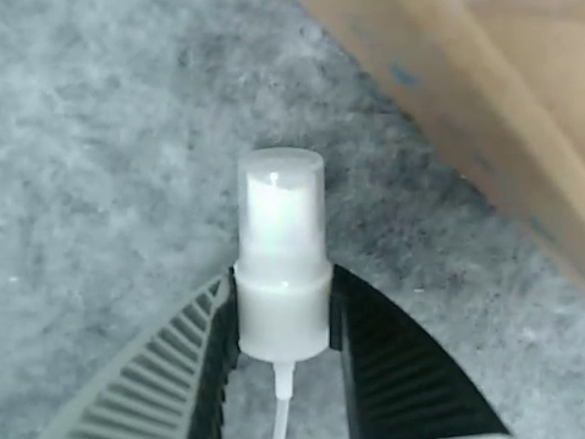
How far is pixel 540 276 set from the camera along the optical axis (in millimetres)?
140

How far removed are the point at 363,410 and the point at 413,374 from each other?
1.2 centimetres

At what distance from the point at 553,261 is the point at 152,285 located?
99mm

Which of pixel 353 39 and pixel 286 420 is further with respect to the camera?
pixel 286 420

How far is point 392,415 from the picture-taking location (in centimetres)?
8.5

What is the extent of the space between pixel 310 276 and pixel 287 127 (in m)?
0.03

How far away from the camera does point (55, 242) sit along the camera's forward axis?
0.13 meters

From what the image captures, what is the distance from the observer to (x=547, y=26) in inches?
4.91

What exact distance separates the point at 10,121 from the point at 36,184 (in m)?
0.01

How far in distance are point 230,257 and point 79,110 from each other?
4.5 centimetres

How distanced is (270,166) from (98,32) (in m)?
0.04

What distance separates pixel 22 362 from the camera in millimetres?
133

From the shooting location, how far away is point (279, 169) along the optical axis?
0.355 ft

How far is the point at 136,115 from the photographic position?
0.12 m

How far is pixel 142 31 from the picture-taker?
11.2cm

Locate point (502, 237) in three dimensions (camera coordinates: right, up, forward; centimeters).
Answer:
(5.2, -0.5, 13.6)

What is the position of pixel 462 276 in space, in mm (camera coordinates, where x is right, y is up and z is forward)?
(43, -14, 138)

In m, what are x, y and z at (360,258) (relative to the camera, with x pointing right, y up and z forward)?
(0.017, -0.009, 0.133)

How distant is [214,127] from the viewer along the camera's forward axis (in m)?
0.12
